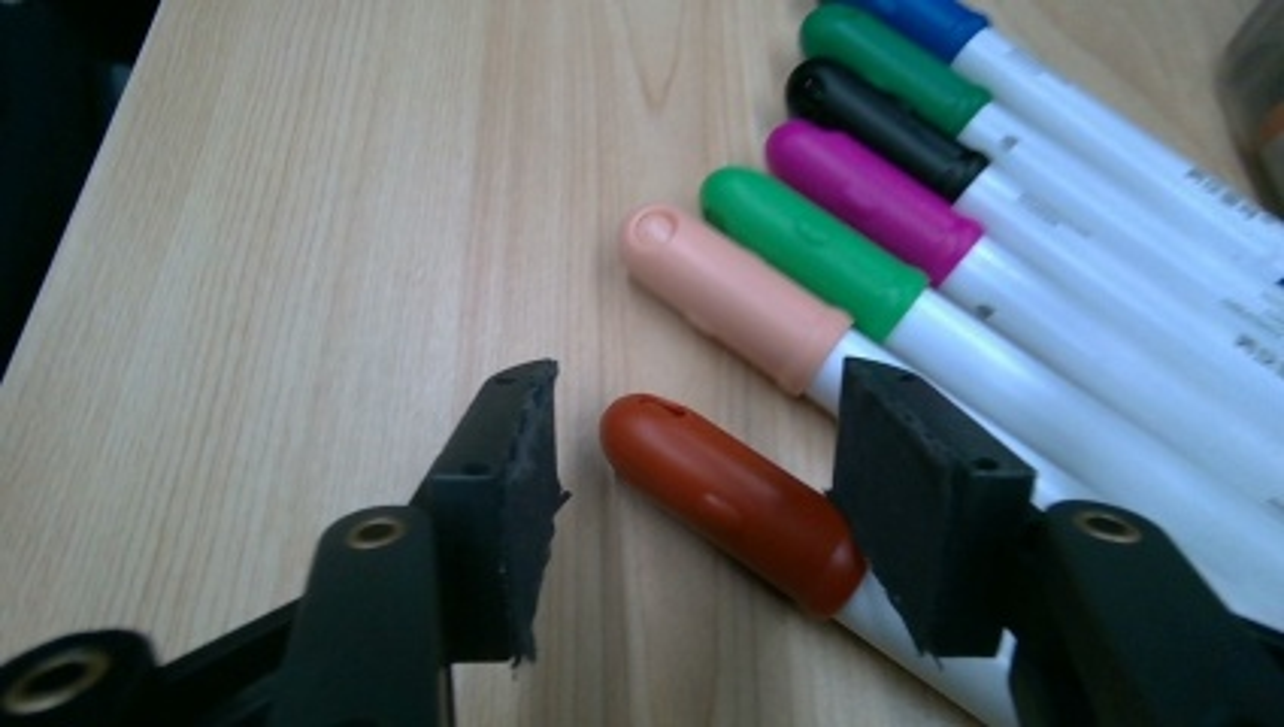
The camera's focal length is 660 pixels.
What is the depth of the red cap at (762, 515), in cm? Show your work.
True size ≈ 4.9 cm
Edge pixels: (609, 406), (858, 583)
Size in the image = √((858 − 609)² + (583 − 406)²) = 305 px
Depth = focal length × true size ÷ size in the image = 660 × 4.9 ÷ 305 = 10.6 cm
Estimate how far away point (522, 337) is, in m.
0.130
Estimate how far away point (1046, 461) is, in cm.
11.0
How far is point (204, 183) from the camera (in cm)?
14.2
